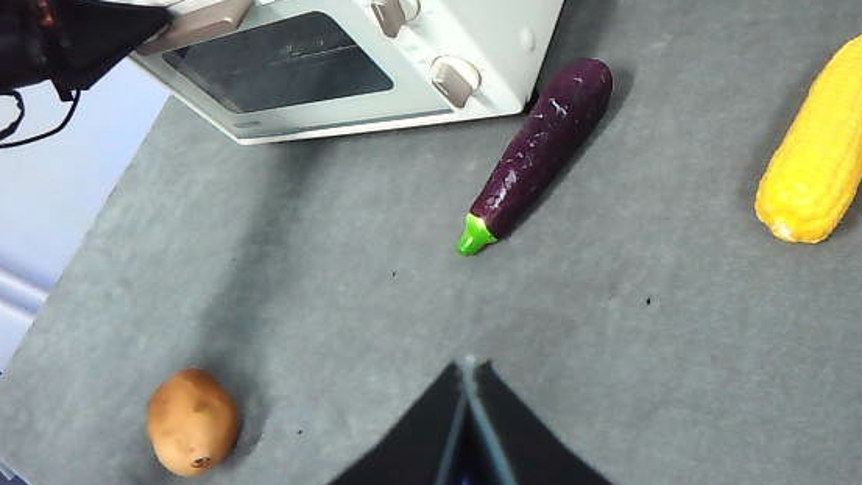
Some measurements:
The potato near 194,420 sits 44.6 cm from the gripper's fingertips.
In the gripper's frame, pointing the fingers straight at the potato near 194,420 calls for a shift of 20.4 cm left and 23.6 cm down.
